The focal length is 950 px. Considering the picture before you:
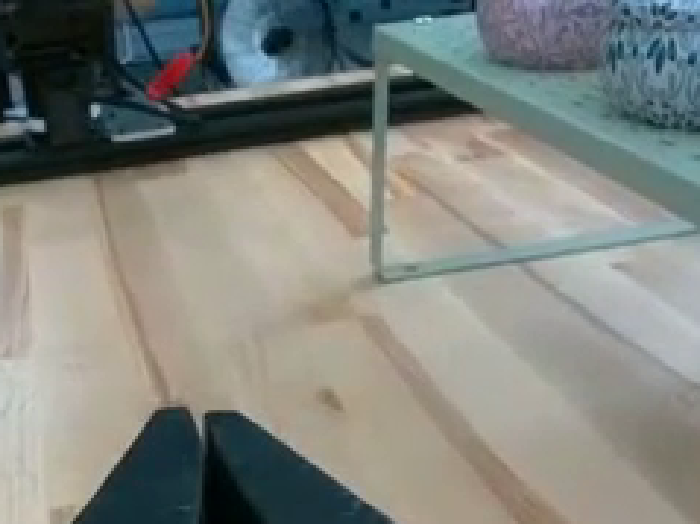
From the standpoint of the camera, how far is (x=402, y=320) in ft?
1.627

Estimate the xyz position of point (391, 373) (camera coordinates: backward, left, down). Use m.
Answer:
(-0.452, -0.017, 0.051)

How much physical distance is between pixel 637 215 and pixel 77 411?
356 mm

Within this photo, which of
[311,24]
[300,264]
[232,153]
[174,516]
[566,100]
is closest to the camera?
[174,516]

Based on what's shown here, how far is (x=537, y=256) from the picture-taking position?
0.561 m

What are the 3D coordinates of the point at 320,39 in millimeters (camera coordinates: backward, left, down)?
(-3728, 127, -842)

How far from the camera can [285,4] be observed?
3.665 m

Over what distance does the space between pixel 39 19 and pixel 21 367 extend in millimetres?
324

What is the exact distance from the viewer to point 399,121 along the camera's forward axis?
80.2 centimetres

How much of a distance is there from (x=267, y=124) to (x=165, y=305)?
0.941 ft

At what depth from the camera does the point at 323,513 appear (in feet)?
0.258

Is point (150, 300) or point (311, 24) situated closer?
point (150, 300)

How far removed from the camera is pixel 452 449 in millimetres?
398

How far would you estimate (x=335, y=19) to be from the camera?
386.2 cm

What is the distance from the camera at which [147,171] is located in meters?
0.714

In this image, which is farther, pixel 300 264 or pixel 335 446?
pixel 300 264

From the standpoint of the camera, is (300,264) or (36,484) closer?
(36,484)

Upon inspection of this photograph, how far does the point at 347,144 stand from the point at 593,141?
0.438 m

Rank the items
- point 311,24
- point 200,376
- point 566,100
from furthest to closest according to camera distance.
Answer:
point 311,24, point 200,376, point 566,100

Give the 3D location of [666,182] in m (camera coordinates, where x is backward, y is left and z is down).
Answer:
(-0.291, -0.084, -0.021)

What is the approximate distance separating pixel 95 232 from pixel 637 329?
12.78 inches

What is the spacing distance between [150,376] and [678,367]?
0.234m

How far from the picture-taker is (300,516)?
78 millimetres
